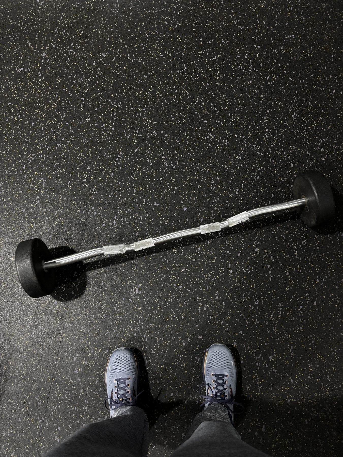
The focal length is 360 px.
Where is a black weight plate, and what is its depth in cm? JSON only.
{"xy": [34, 267], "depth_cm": 118.0}
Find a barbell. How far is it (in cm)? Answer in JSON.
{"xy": [45, 263], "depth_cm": 121.6}
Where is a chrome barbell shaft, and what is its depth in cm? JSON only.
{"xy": [173, 235], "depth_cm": 118.9}
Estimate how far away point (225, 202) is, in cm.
134.1
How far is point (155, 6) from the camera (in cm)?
140.5
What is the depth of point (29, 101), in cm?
141.6
